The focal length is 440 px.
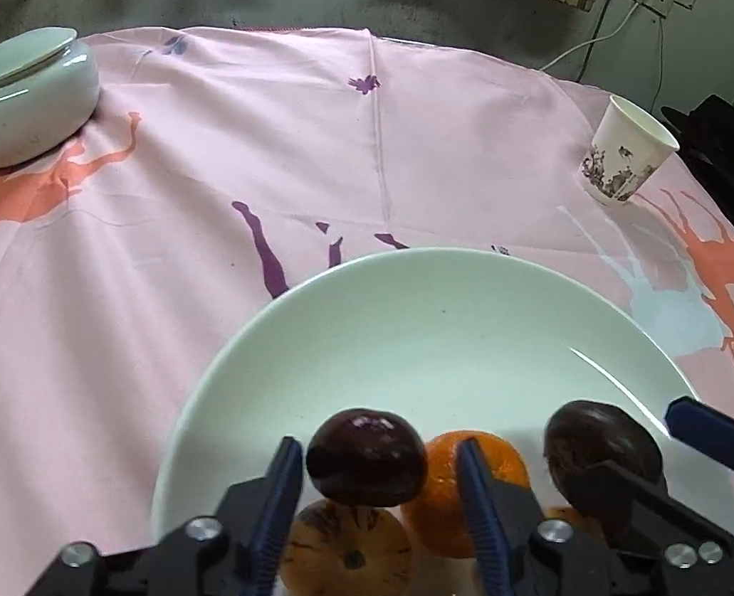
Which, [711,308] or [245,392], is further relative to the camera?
[711,308]

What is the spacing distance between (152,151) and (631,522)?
0.326 metres

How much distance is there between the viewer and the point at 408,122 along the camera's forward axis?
13.53 inches

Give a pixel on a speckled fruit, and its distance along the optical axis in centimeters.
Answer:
[349,560], 10.8 centimeters

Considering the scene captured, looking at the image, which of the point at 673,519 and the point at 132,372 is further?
the point at 132,372

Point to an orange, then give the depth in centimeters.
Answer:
(442,503), 12.5 centimeters

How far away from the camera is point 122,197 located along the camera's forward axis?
240mm

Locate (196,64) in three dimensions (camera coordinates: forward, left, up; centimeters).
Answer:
(36.3, 16.7, 23.3)

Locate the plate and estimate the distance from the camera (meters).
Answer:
(449, 311), 0.202 meters

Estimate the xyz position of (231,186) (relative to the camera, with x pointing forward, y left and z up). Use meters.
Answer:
(0.253, 0.082, 0.069)

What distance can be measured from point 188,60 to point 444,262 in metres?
0.354

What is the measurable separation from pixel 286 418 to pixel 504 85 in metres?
0.446

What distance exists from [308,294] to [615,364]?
159 mm

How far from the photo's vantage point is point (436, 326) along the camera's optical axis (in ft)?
0.652

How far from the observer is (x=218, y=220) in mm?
234

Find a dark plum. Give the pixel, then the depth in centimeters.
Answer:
(365,464), 10.7 centimeters

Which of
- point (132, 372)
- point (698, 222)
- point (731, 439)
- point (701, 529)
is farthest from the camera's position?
point (698, 222)

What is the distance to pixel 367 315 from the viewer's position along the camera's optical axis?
187 millimetres

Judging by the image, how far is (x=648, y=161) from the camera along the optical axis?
0.957ft

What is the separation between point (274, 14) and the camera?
0.795 meters

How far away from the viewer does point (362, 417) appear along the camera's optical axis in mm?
115
